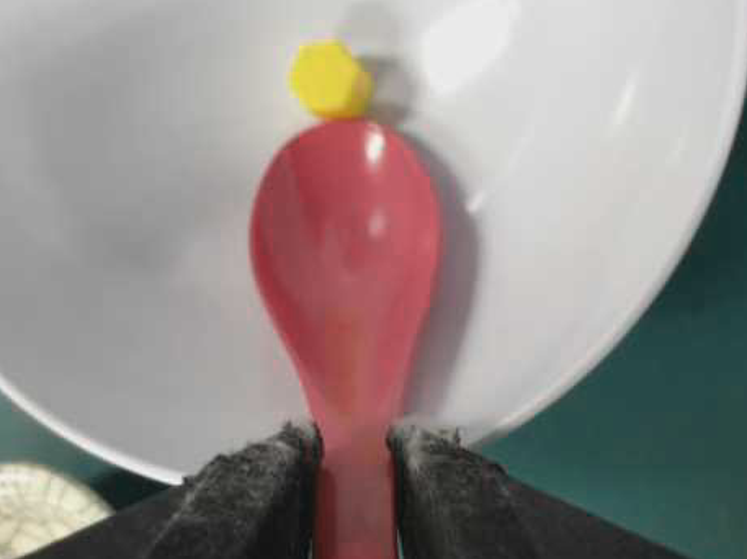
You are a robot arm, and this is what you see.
Q: Give me the range from the camera to the tiny yellow hexagonal prism block. Use cm.
A: Approx. 20.1 cm.
Q: Estimate the tiny yellow hexagonal prism block's real width, not how big it looks in the image. Use cm.
A: Approx. 1.6 cm.
